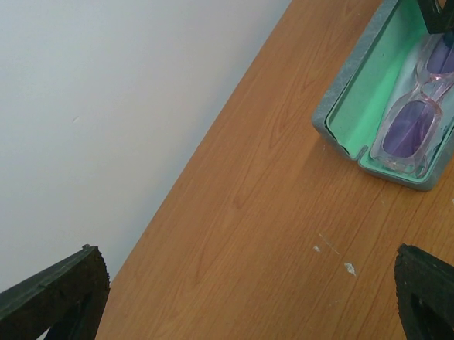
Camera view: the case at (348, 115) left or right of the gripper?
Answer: right
